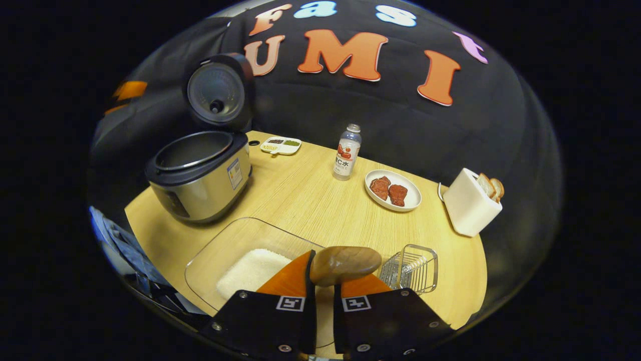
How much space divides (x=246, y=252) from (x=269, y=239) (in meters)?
0.057

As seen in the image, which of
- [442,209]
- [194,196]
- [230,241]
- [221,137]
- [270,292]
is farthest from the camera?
[442,209]

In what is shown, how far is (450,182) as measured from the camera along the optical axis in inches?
23.53

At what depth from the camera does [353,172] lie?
0.568 meters

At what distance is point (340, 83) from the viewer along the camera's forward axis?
0.544m

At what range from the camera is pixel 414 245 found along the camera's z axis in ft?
0.693

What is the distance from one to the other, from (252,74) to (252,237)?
37.7cm

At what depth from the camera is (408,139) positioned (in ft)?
1.925

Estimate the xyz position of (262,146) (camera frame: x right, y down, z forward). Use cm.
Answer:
(-25.2, -18.0, 62.5)

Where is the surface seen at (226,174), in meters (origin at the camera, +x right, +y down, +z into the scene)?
(-0.184, -0.021, 0.268)

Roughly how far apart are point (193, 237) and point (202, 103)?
0.376m

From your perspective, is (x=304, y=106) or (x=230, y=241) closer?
(x=230, y=241)

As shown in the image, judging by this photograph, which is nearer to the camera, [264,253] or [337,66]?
[264,253]

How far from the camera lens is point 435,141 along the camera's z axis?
21.26 inches

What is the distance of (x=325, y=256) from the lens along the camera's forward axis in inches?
3.53

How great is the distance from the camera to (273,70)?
23.09 inches

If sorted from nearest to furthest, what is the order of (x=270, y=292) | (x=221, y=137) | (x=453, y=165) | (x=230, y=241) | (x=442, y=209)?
(x=270, y=292), (x=230, y=241), (x=221, y=137), (x=442, y=209), (x=453, y=165)

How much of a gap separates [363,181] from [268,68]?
0.787 metres

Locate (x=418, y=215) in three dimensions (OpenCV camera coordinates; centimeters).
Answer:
(28.4, 10.7, 40.6)

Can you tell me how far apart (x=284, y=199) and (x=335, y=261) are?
0.328m

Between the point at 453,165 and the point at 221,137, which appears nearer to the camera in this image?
the point at 221,137

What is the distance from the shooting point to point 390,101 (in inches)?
20.55

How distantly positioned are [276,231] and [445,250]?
1.418 feet
